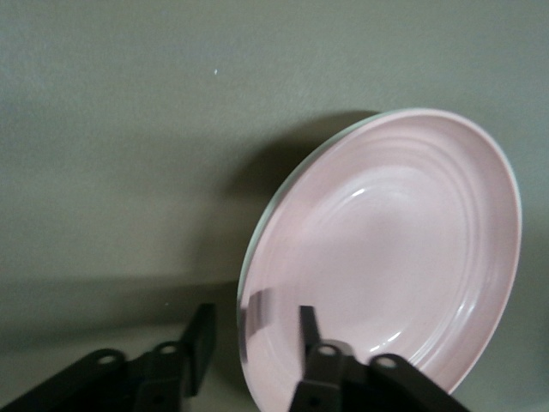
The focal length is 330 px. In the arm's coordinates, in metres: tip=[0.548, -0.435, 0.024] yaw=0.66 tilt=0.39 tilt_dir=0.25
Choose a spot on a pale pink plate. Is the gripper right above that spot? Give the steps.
Pale pink plate: pixel (391, 232)
Going straight down, the gripper lands at: (255, 333)
Gap right in the image ≈ 0.085 m
Gap up in the image ≈ 0.040 m
Image right, in the arm's axes = (cos(yaw), sin(yaw)) = (cos(0.66), sin(0.66)) = (0.790, 0.613)
Image up, in the arm's axes = (-sin(yaw), cos(yaw)) = (-0.613, 0.790)
Move = gap right × image right + gap up × image up = 0.085 × (0.790, 0.613) + 0.040 × (-0.613, 0.790) = (0.043, 0.084) m
New position = tip + move = (0.548, -0.435) + (0.043, 0.084) = (0.591, -0.351) m
Distance to move = √(0.043² + 0.084²) = 0.094 m
Lined up (within 0.02 m)? 0.094 ≥ 0.02, so no
